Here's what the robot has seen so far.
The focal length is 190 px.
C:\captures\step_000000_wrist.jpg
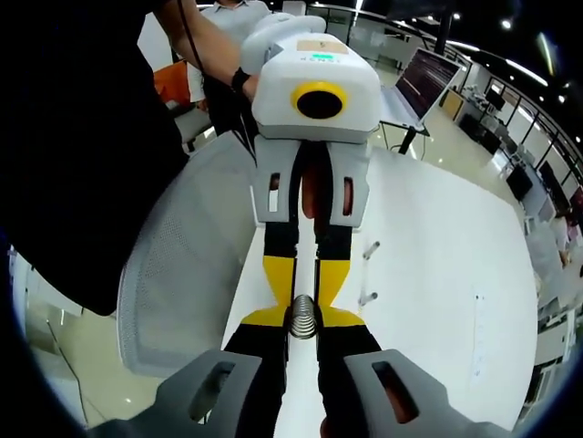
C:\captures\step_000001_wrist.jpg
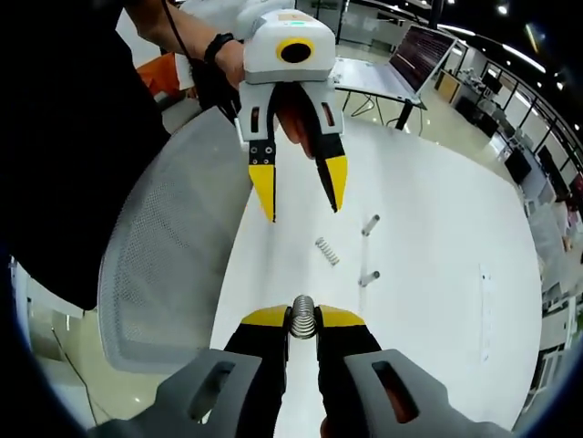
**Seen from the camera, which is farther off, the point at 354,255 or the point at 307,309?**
point at 354,255

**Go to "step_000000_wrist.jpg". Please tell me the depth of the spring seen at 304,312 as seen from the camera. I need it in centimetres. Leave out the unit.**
10.8

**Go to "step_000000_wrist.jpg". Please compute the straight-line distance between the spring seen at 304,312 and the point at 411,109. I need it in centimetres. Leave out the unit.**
63.2

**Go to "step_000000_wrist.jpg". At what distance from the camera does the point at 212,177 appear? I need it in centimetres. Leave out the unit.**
31.7

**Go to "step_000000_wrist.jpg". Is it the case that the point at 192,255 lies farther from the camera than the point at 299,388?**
yes

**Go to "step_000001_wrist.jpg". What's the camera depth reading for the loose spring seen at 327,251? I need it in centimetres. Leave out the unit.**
32.2

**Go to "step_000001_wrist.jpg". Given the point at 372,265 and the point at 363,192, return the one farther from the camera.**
point at 363,192

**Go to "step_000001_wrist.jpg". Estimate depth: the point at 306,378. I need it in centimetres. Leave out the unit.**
22.2

